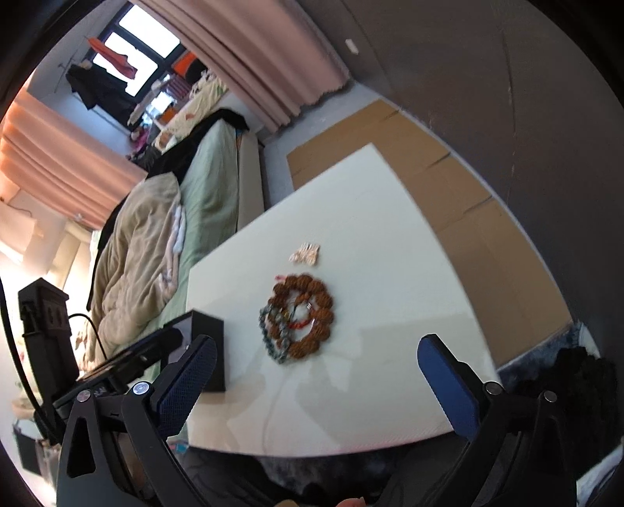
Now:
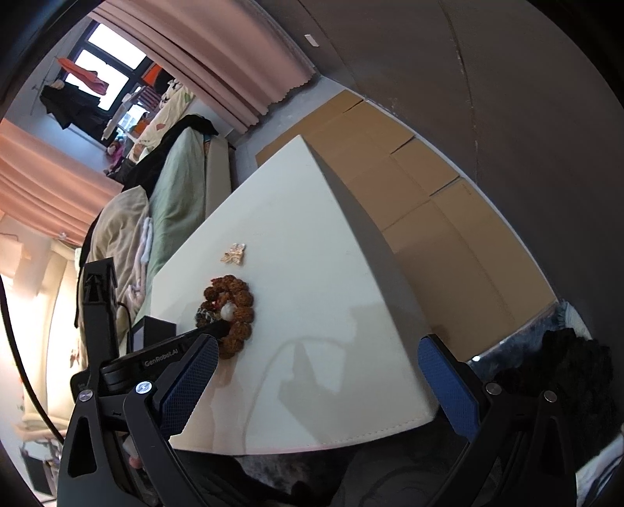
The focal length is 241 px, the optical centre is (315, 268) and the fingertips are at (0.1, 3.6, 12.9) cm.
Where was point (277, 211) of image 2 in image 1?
[355, 217]
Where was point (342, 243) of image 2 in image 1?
[430, 254]
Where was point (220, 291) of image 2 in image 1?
[293, 289]
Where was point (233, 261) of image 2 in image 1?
[305, 261]
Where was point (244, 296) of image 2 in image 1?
[326, 298]
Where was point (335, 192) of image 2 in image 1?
[417, 203]
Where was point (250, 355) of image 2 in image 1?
[327, 356]
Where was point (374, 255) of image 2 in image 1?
[456, 267]
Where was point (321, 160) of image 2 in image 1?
[393, 171]
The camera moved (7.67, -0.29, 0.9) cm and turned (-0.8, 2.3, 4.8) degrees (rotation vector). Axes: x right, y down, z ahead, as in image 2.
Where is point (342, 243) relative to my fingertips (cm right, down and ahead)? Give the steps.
Same point in image 1: (430, 254)
Lens distortion: too large to triangulate
Depth by eye ≈ 20.4 cm
Right of the camera = (x − centre x) × depth ÷ focal length = (342 − 315) × 20.4 ÷ 241 = 2.3 cm
Down from the camera = (y − centre y) × depth ÷ focal length = (243 − 268) × 20.4 ÷ 241 = -2.1 cm
From the fingertips = (right, down, depth) − fingertips = (2.3, -2.1, 20.4) − (0.1, 3.6, 12.9) = (2.2, -5.7, 7.5) cm
Is that point where the fingertips would close? no
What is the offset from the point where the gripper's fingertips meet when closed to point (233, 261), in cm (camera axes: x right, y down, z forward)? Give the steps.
Same point in image 1: (305, 261)
Lens distortion: small
Without the rotation = (305, 261) rotated by (0.8, -2.3, -4.8) degrees = (295, 259)
Disparity in x = 295 − 233 = 62 px
Pixels from centre = 295 − 315 = -20 px
Depth = (focal length × move right − pixels from centre × move ahead) ÷ disparity = (241 × 7.67 − (-20) × 0.9) ÷ 62 = (1848.47 − (-18)) ÷ 62 = 1866.47 ÷ 62 = 30.1 cm
Right of the camera ≈ -10.7 cm
Down from the camera ≈ -0.9 cm
From the fingertips = (right, down, depth) − fingertips = (-10.7, -0.9, 30.1) − (0.1, 3.6, 12.9) = (-10.8, -4.5, 17.2) cm
Is that point where the fingertips would close? no
